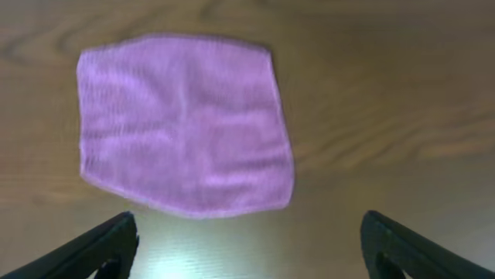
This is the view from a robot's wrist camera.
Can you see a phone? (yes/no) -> no
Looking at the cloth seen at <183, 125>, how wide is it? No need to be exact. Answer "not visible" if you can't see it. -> 31 cm
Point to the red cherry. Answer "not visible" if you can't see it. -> not visible
